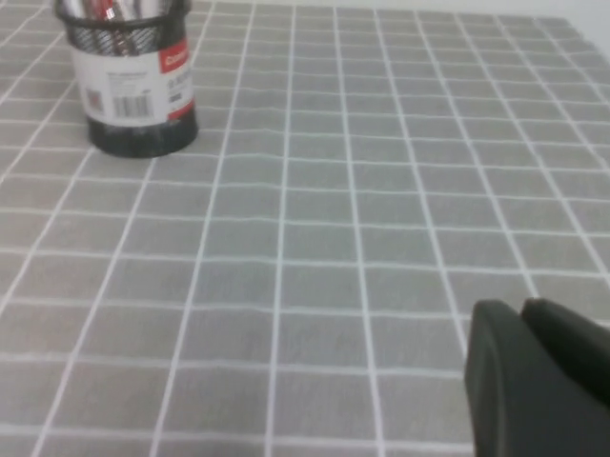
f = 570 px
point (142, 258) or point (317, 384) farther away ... Point (142, 258).
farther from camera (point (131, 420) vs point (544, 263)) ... Point (544, 263).
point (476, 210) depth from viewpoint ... 15.3 inches.
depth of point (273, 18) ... 26.4 inches.
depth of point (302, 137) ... 18.2 inches.
